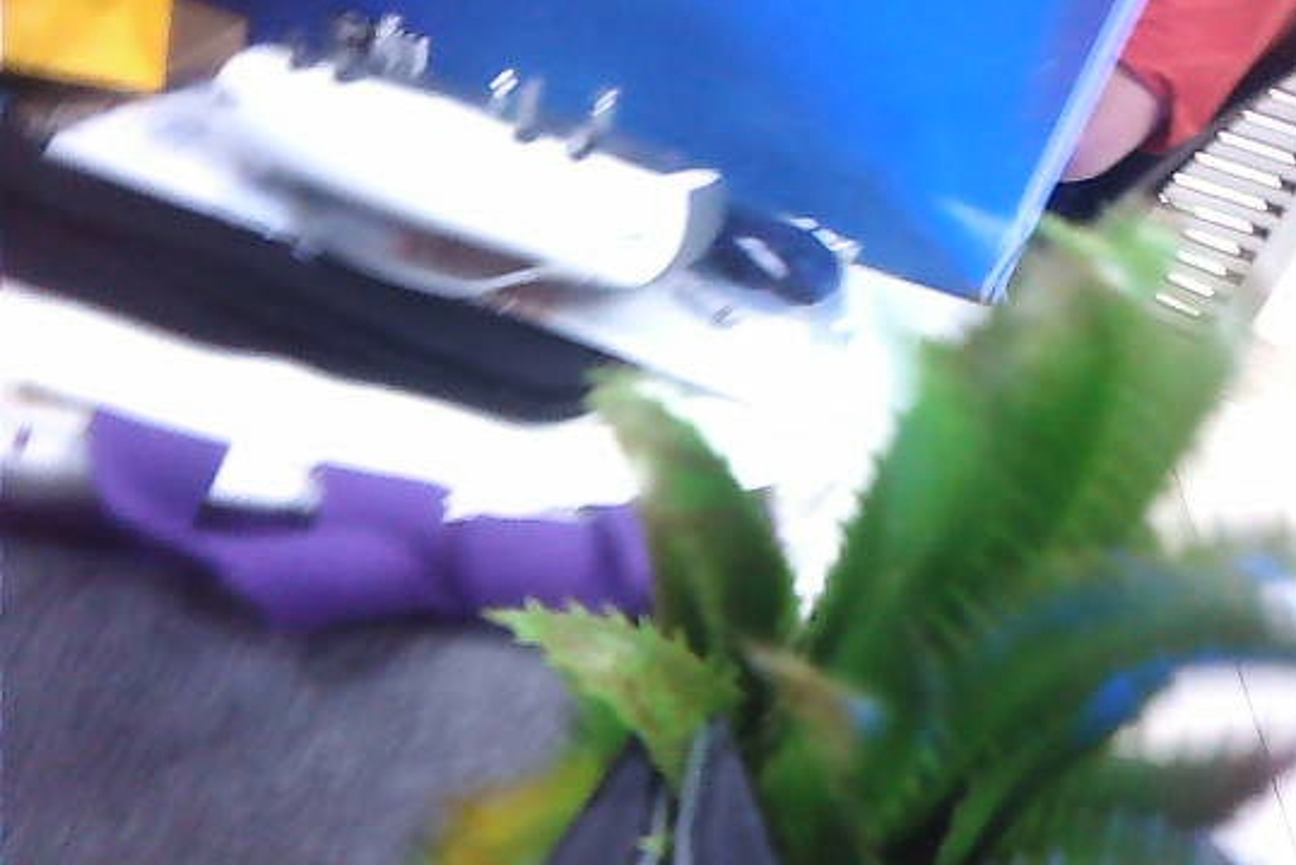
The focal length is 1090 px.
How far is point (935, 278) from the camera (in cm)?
63.2
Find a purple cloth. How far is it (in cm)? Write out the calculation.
Pixel: (376, 552)
Endpoints: (351, 620), (377, 475)
Size in pixels = √((377 − 351)² + (620 − 475)²) = 147 px
Actual size ≈ 3.9 cm
Depth = focal length × actual size ÷ size in pixels = 1090 × 3.9 ÷ 147 = 28.9 cm
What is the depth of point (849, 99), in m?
0.581
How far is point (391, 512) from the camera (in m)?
0.293
